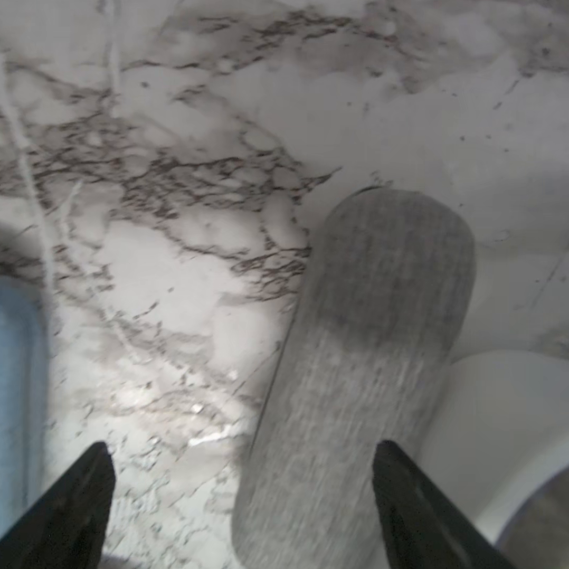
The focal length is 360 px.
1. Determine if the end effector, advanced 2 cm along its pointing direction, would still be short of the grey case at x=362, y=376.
Yes.
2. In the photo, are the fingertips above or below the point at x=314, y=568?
Above.
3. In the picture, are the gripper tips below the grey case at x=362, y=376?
Yes.
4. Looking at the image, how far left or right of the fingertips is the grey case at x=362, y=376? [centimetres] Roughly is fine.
Right by 4 cm.
